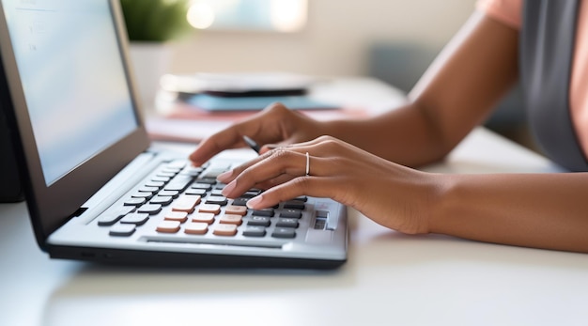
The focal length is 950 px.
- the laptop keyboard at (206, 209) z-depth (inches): 27.1
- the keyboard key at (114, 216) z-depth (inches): 26.3
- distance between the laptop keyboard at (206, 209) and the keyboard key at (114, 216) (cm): 6.6
